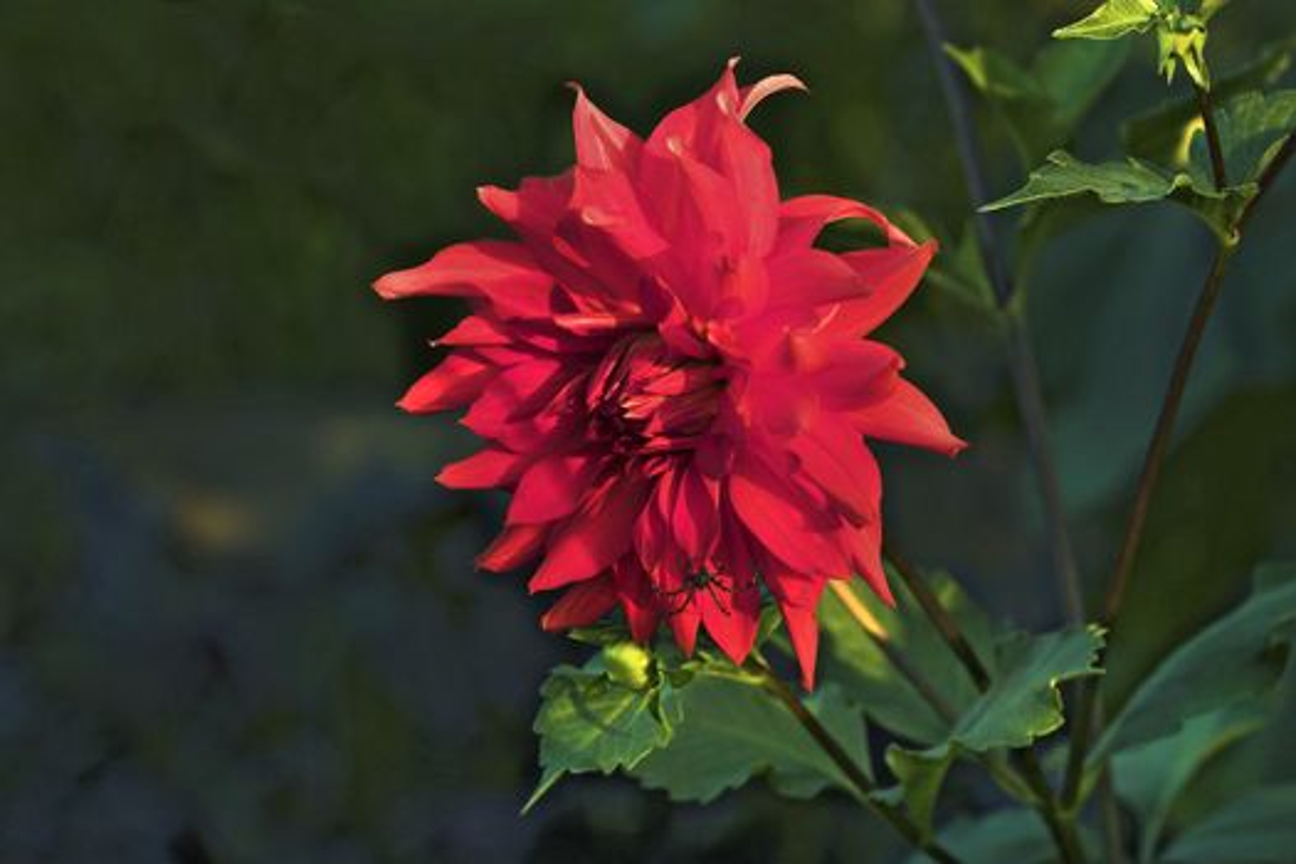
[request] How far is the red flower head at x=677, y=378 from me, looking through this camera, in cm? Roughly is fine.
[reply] approximately 75 cm
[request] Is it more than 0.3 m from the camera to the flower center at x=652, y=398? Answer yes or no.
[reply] yes
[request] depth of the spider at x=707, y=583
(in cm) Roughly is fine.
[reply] approximately 76 cm
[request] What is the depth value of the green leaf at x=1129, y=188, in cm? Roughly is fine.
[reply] approximately 76 cm
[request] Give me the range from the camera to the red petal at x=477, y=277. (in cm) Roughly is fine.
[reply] approximately 77 cm
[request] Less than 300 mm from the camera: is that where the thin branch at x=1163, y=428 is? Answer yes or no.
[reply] no
